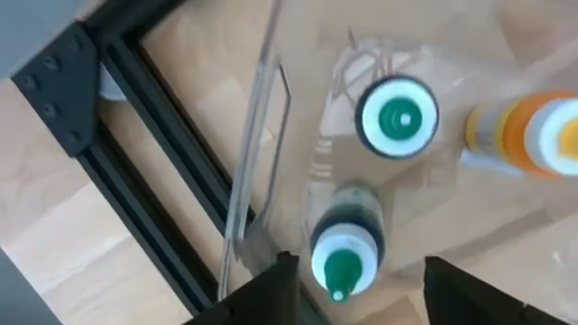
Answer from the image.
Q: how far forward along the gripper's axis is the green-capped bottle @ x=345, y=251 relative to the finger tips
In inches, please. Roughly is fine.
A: 1 inch.
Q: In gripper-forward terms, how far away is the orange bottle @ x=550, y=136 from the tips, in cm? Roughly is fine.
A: 4 centimeters.
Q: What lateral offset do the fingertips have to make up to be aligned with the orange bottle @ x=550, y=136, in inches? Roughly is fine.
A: Right 3 inches.
